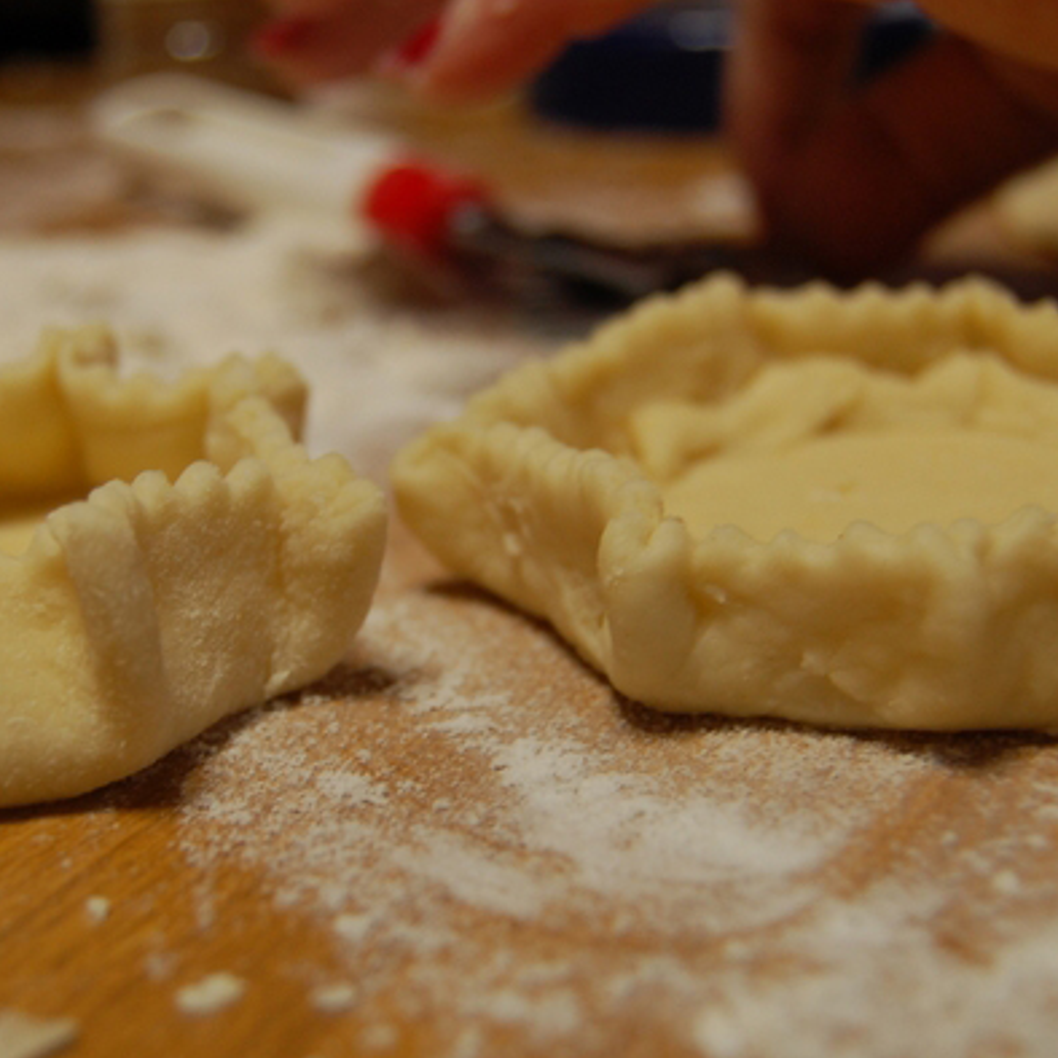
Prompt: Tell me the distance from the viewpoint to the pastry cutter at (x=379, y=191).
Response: About 0.273 meters.

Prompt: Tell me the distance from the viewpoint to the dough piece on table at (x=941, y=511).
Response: About 0.178 meters.

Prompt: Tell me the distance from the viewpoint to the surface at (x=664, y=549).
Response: About 0.160 meters.

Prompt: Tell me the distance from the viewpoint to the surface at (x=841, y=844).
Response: About 0.153 meters.

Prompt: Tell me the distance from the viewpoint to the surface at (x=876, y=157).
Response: About 0.264 meters.

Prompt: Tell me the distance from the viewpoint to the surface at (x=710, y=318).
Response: About 0.202 meters.

